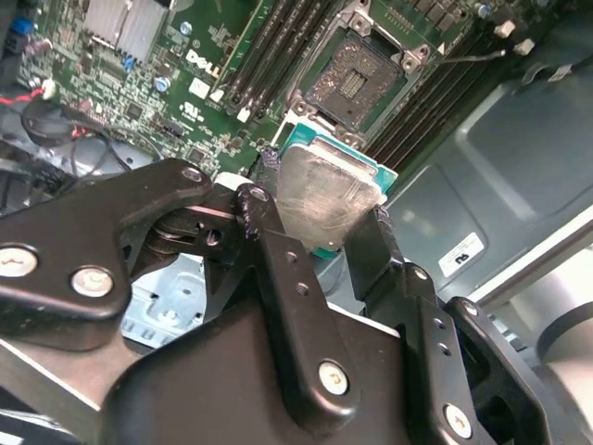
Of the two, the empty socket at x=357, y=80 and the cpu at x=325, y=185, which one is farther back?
the empty socket
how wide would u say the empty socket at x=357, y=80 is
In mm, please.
47 mm
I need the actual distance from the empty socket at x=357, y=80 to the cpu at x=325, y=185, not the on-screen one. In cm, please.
16.5 cm
